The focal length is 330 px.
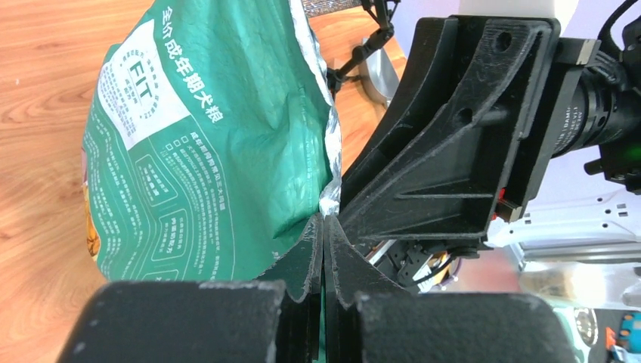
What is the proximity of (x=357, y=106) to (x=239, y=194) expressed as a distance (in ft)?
1.675

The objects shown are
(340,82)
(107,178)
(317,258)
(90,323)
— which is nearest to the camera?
(90,323)

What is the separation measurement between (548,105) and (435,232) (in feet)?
0.256

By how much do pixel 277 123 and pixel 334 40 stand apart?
0.565 m

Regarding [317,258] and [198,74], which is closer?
[317,258]

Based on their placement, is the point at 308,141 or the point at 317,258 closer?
the point at 317,258

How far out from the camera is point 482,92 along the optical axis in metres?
0.140

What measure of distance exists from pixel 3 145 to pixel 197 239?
1.048ft

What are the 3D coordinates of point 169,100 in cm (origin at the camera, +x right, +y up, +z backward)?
(-8.6, 4.6, -17.8)

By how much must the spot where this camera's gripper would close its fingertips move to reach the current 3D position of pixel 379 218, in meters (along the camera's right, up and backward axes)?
(0.028, 0.001, -0.011)

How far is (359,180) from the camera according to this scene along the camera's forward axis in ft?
0.559

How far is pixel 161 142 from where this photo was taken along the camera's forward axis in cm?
19.0

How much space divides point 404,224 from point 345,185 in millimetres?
36

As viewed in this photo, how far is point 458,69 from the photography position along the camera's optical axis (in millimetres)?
163

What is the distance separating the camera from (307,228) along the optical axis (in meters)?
0.123

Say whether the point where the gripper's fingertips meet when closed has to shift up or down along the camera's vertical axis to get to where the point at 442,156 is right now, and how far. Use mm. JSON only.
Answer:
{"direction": "up", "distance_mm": 31}

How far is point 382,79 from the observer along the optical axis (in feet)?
2.188

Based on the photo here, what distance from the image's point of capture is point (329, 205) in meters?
0.145

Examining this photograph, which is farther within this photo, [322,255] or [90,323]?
[322,255]

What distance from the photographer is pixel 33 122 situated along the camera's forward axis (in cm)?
36.4

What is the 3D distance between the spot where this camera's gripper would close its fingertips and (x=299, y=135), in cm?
4.1

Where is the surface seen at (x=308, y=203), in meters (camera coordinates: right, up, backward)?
(-0.008, -0.008, -0.143)

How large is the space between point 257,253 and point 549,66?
0.520ft

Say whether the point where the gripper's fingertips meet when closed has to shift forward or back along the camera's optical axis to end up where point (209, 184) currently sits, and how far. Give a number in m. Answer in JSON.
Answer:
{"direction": "forward", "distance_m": 0.035}

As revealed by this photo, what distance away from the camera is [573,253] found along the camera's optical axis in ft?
2.402

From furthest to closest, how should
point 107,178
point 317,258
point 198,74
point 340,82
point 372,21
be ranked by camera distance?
1. point 372,21
2. point 340,82
3. point 107,178
4. point 198,74
5. point 317,258

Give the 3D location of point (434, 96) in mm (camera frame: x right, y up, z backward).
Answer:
(56, 46, -169)
